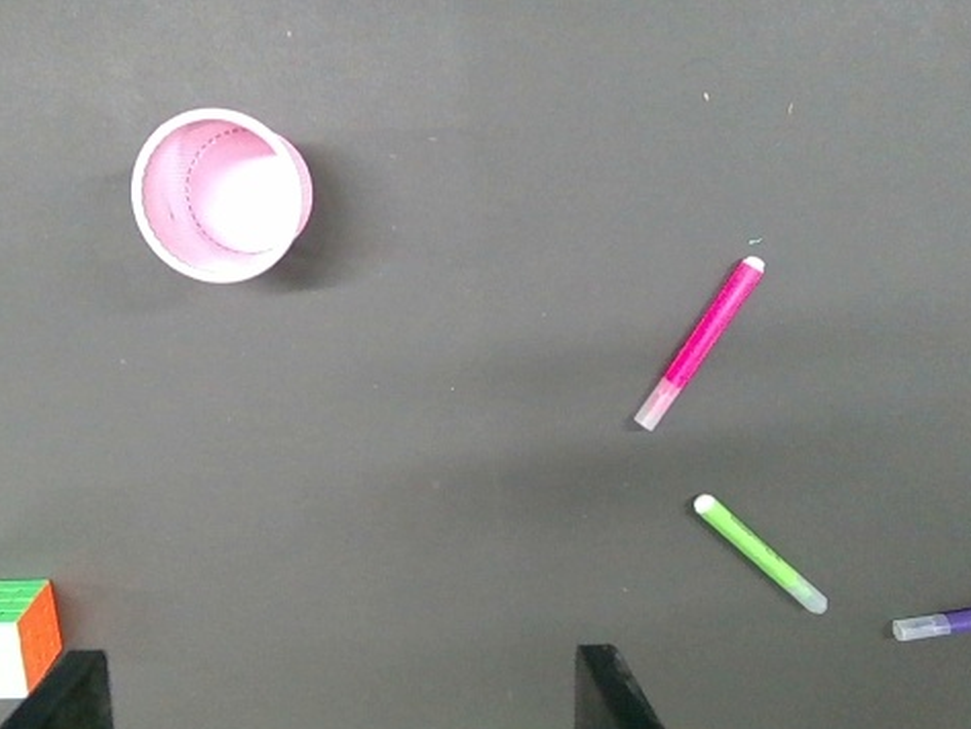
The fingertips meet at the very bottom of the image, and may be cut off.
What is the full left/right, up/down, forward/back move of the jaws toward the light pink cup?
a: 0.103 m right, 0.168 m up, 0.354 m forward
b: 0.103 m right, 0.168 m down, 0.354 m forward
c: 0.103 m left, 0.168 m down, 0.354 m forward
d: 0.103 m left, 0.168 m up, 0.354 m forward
d: 0.103 m left, 0.168 m up, 0.354 m forward
